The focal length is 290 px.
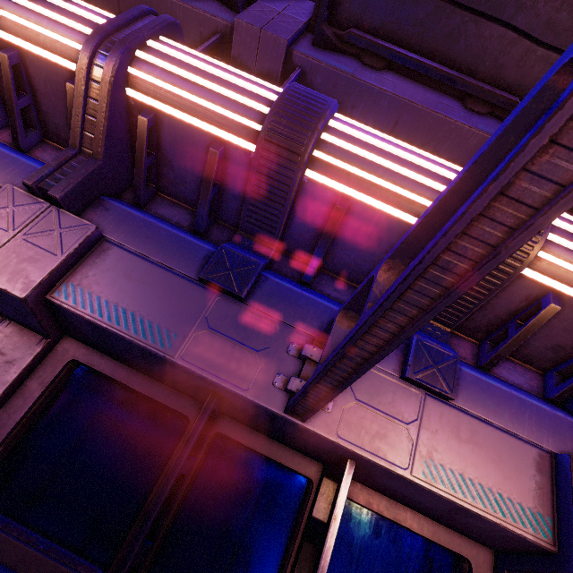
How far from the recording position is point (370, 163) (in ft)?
7.34

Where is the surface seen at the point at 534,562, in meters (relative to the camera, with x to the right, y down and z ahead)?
(1.81, 2.02, 2.09)

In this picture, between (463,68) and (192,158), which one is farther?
(463,68)

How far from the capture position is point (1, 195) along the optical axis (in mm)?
2350

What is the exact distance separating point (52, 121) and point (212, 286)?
2.42 m

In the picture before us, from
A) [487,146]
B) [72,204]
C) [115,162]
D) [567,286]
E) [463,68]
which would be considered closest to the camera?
[487,146]

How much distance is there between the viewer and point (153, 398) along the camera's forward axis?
2543 millimetres

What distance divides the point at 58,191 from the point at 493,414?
3931 millimetres

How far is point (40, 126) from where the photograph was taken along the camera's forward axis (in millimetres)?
2939

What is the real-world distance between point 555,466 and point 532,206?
2.74 m

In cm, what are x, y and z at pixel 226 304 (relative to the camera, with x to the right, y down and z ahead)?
(-50, 15, 239)

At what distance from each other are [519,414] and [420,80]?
4.82 meters

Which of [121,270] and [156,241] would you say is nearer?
[121,270]

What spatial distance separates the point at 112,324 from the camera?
217 cm

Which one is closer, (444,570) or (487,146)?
(487,146)

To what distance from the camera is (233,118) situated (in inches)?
90.4

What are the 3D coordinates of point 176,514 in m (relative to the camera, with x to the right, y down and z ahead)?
(-0.88, 1.83, 2.30)

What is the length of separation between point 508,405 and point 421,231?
2.27 meters

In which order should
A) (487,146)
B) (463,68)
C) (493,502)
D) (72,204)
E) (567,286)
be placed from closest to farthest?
(487,146), (493,502), (567,286), (72,204), (463,68)

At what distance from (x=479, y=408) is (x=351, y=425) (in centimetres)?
111

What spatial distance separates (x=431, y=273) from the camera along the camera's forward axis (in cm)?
86

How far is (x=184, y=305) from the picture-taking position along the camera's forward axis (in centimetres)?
233

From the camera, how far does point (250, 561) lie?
224 centimetres
